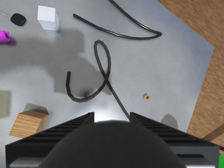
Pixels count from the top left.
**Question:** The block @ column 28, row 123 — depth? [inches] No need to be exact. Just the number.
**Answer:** 6

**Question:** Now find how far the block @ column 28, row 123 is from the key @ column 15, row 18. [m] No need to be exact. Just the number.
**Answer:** 0.21

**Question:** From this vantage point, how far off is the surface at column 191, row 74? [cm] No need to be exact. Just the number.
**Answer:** 30

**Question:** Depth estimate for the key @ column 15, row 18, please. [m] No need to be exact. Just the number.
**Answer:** 0.20

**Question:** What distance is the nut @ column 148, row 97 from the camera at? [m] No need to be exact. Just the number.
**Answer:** 0.25

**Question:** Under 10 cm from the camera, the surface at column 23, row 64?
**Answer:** No

